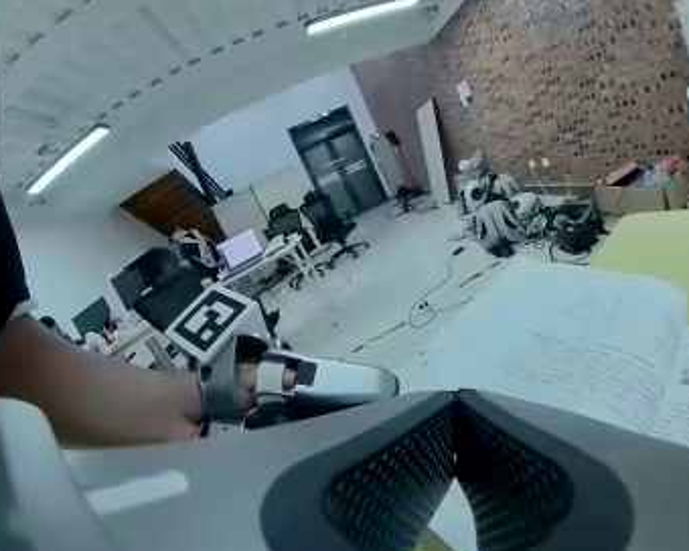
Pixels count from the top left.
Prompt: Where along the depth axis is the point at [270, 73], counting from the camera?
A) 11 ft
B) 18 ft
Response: A

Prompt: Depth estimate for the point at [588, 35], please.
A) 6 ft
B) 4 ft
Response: B

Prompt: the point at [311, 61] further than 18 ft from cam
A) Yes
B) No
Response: B

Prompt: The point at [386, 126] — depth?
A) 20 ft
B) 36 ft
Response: A

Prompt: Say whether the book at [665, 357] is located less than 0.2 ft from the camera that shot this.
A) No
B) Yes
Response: A

